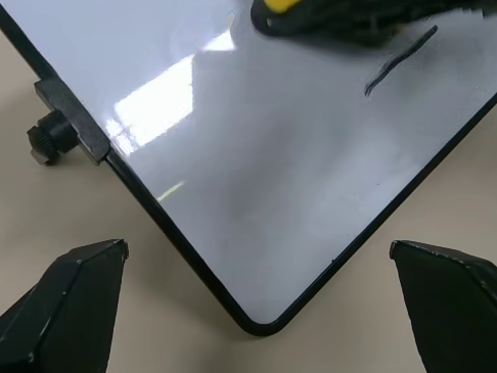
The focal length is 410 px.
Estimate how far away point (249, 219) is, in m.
0.156
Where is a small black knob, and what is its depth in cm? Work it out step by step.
Location: (54, 136)
Opposite edges: (37, 123), (63, 153)
Apparent span = sqrt((63 - 37)^2 + (153 - 123)^2) = 40 px
Real span: about 1.2 cm
Depth = focal length * real span / apparent span = 410 * 1.2 / 40 = 12.3 cm
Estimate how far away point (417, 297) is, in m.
0.094
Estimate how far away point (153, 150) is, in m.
0.146
